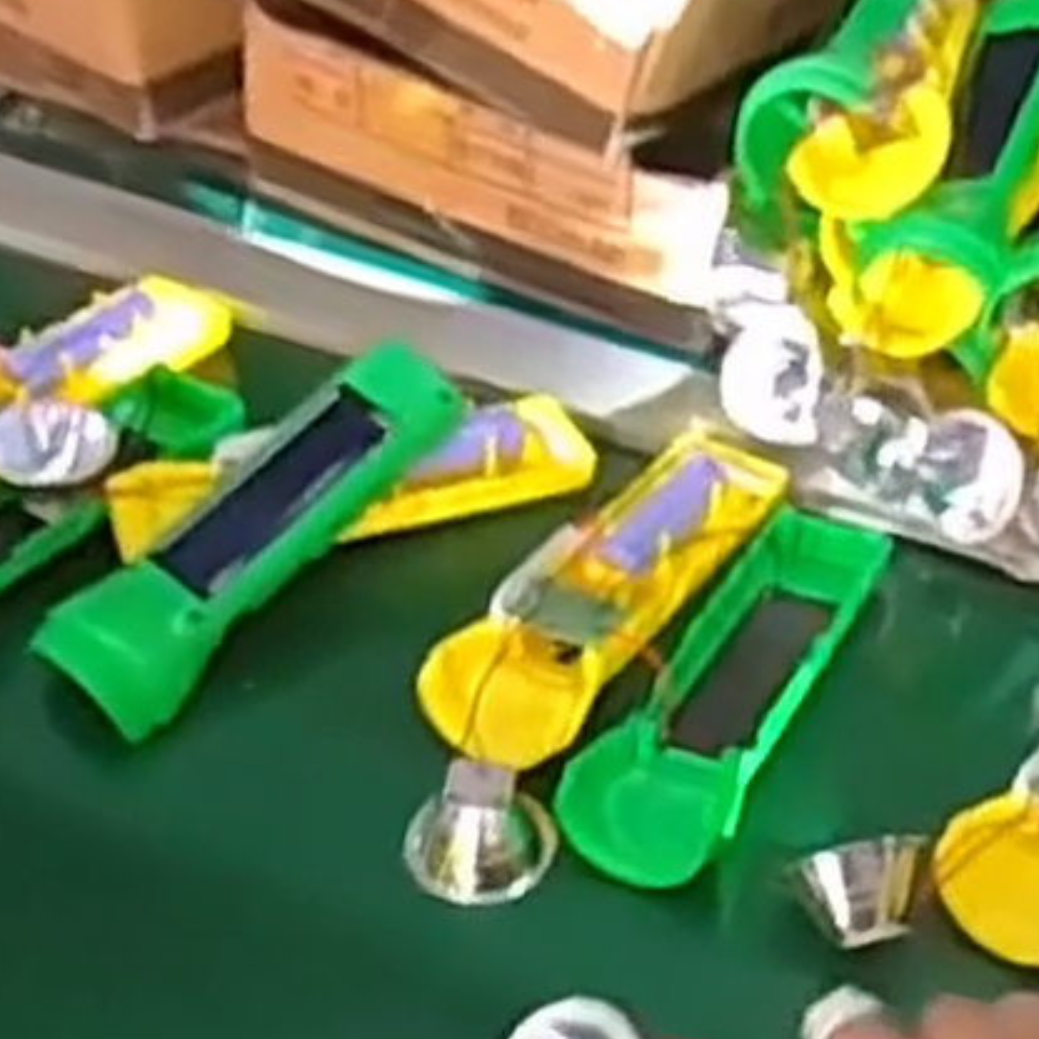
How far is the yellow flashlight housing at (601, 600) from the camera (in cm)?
65.1
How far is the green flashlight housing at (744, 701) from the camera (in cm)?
62.7
